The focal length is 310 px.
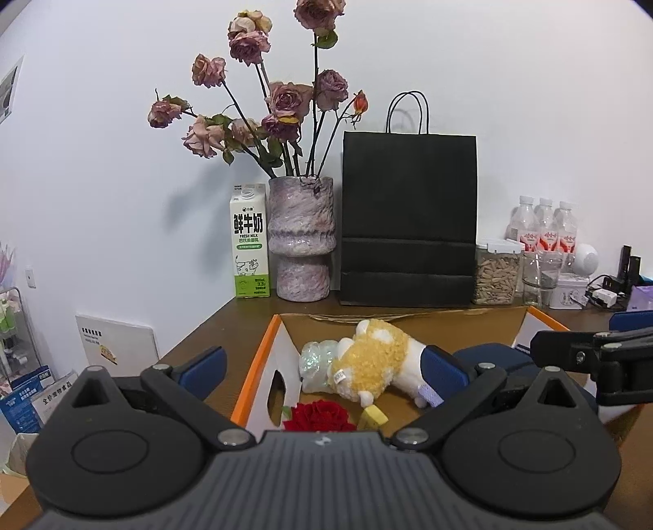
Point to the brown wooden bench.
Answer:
[227, 326]

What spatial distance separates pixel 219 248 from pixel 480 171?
64.7 centimetres

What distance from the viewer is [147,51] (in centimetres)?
61.2

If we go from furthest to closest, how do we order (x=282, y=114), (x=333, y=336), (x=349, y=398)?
(x=282, y=114)
(x=333, y=336)
(x=349, y=398)

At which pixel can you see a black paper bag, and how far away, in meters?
[407, 221], 0.540 meters

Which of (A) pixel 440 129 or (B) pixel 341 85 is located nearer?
(B) pixel 341 85

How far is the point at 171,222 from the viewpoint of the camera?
731mm

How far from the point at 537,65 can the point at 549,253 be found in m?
0.48

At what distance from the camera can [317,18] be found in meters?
0.32

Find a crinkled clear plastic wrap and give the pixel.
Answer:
(316, 361)

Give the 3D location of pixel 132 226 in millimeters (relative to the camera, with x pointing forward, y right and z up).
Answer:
(753, -555, 134)

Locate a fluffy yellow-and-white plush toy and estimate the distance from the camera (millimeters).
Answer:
[375, 362], 253 millimeters

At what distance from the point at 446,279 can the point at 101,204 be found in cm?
97.5

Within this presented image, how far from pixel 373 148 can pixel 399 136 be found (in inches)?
2.18

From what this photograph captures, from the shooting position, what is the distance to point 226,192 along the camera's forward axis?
69.0cm

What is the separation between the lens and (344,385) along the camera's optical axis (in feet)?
0.81

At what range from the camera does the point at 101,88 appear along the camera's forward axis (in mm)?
657

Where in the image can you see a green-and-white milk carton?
[250,239]

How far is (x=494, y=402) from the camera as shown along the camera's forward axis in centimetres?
7.9

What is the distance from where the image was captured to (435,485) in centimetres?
4.3

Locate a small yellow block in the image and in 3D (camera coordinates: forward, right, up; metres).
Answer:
(373, 417), at (0.224, 0.040, -0.116)

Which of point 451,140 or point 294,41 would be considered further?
point 294,41

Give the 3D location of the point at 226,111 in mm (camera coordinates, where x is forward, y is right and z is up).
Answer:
(636, -235, 389)
